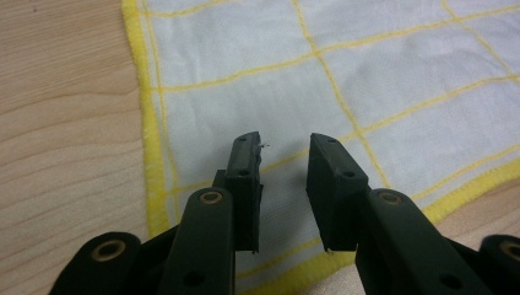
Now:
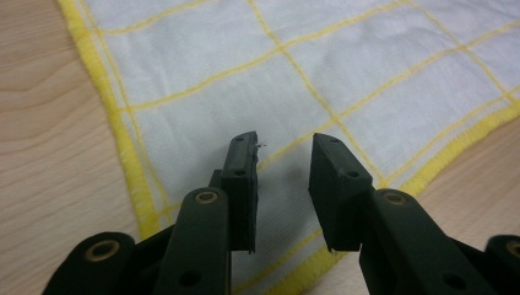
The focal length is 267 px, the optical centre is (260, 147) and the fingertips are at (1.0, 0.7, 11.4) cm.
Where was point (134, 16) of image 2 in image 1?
[182, 3]
